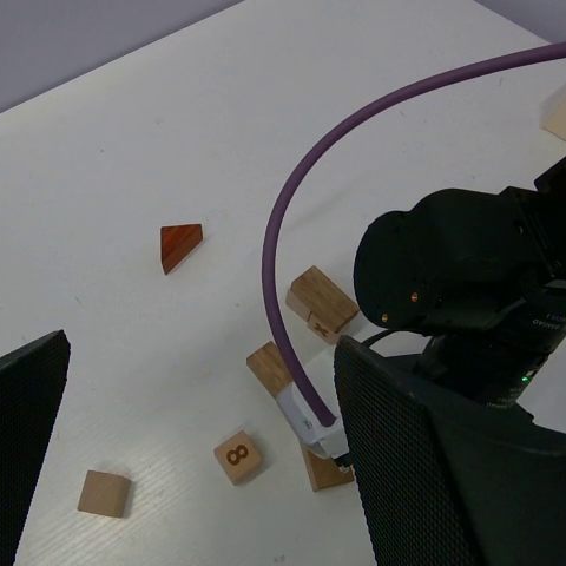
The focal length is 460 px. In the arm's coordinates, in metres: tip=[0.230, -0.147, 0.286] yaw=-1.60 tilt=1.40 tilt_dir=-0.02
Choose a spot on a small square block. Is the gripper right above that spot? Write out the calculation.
Small square block: pixel (239, 459)
Going straight down, the gripper lands at: (222, 463)
Offset right in the image ≈ 0.014 m
Offset up in the image ≈ 0.003 m
Image right, in the arm's axes = (cos(yaw), sin(yaw)) = (cos(-1.60), sin(-1.60)) = (-0.029, -1.000)
Image up, in the arm's axes = (-sin(yaw), cos(yaw)) = (1.000, -0.029)
Move = offset right · image right + offset up · image up = 0.014 · (-0.029, -1.000) + 0.003 · (1.000, -0.029) = (0.003, -0.014) m
Goal = tip + move = (0.230, -0.147) + (0.003, -0.014) = (0.233, -0.161) m
Distance to move = √(0.003² + (-0.014)²) = 0.014 m
Lined up (within 0.02 m)? 0.014 < 0.02, so yes
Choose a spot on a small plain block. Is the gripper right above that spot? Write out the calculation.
Small plain block: pixel (106, 489)
Going straight down, the gripper lands at: (222, 463)
Offset right in the image ≈ -0.091 m
Offset up in the image ≈ -0.021 m
Image right, in the arm's axes = (cos(yaw), sin(yaw)) = (cos(-1.60), sin(-1.60)) = (-0.029, -1.000)
Image up, in the arm's axes = (-sin(yaw), cos(yaw)) = (1.000, -0.029)
Move = offset right · image right + offset up · image up = -0.091 · (-0.029, -1.000) + (-0.021) · (1.000, -0.029) = (-0.018, 0.092) m
Goal = tip + move = (0.230, -0.147) + (-0.018, 0.092) = (0.212, -0.055) m
Distance to move = √((-0.018)² + 0.092²) = 0.094 m
Lined up (within 0.02 m)? 0.094 ≥ 0.02, so no
